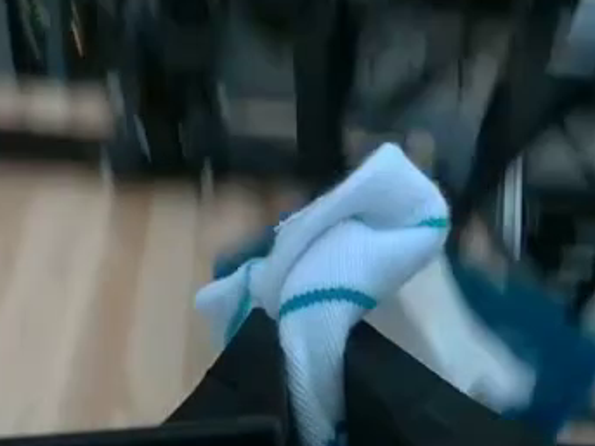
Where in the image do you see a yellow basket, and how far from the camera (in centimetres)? Yellow basket not visible
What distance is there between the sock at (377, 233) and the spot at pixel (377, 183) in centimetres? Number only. 0.9
